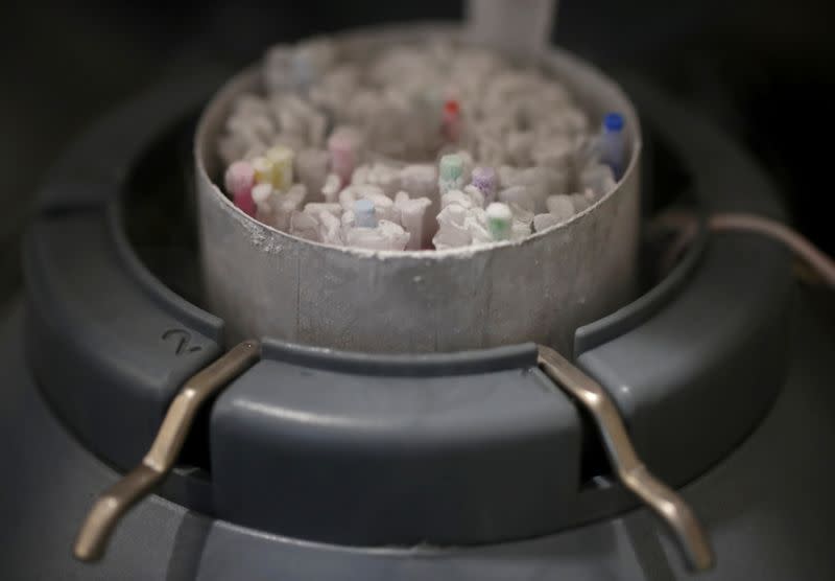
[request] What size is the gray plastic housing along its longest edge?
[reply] around 14.1 centimetres
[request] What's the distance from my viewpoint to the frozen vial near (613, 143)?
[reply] around 34.3 centimetres
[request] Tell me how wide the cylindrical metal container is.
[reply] around 8.4 centimetres
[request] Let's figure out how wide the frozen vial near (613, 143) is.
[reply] around 0.5 centimetres
